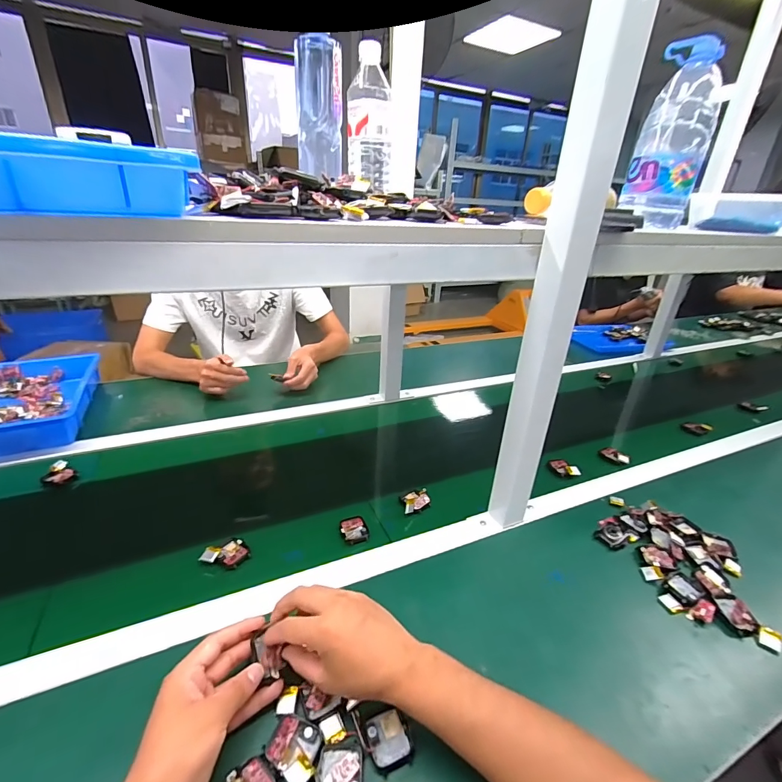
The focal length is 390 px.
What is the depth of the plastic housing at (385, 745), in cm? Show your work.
Endpoints: (375, 714), (399, 768)
True size ≈ 5.3 cm
Size in the image = √((399 − 375)² + (768 − 714)²) = 59 px
Distance = focal length × true size ÷ size in the image = 390 × 5.3 ÷ 59 = 35.0 cm
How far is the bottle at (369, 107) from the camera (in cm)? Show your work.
Endpoints: (372, 39), (372, 190)
True size ≈ 23.6 cm
Size in the image = 190 − 39 = 151 px
Distance = focal length × true size ÷ size in the image = 390 × 23.6 ÷ 151 = 61.0 cm
